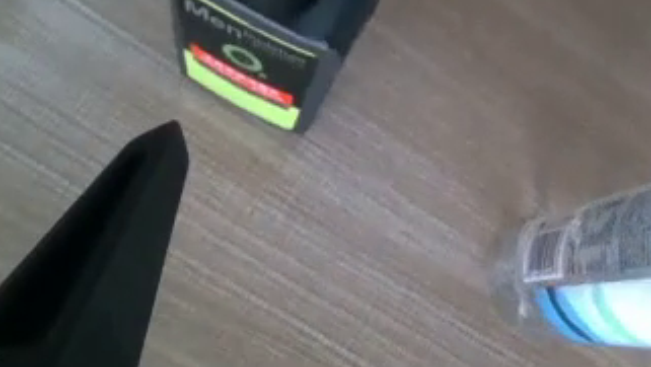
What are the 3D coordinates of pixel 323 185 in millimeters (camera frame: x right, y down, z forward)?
(-1, 1, 314)

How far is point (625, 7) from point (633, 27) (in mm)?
13

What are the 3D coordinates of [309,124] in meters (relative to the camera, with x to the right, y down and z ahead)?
(-0.007, -0.027, 0.302)

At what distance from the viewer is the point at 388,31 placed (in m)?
0.33

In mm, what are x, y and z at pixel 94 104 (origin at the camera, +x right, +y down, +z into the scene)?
(-103, -36, 303)

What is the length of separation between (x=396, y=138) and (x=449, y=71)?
47mm

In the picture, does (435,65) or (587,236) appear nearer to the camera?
(587,236)

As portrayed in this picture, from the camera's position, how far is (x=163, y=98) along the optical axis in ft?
1.01

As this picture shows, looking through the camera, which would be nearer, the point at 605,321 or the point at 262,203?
the point at 605,321

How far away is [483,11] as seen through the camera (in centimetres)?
34.5

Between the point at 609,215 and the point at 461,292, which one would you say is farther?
the point at 461,292

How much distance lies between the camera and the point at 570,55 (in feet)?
1.14

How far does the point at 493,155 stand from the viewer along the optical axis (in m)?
0.33

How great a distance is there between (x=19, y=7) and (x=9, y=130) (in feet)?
0.19

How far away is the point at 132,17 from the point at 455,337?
21.3cm

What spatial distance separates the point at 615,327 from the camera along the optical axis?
220mm

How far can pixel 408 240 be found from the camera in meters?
0.32

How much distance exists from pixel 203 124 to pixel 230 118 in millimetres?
12

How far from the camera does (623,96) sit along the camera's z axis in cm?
34.7

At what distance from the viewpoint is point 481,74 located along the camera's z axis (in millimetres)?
338

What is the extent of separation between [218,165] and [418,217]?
0.10m
